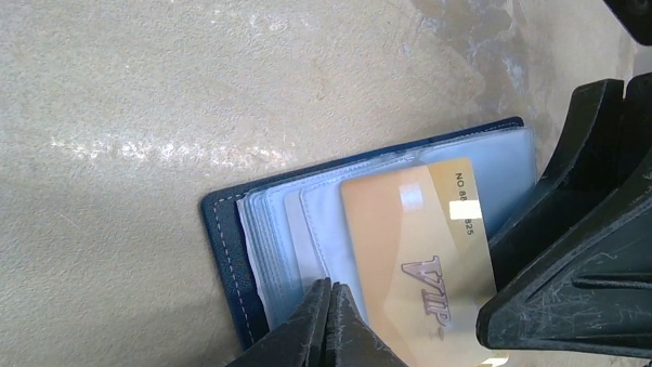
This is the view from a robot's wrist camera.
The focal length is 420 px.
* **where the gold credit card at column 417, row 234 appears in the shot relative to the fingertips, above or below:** Above.
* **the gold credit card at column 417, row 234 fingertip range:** 41 millimetres.
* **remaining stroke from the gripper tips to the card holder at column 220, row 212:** 13 millimetres.
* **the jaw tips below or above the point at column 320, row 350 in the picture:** Above.
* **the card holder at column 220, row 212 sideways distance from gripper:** 35 millimetres to the left.
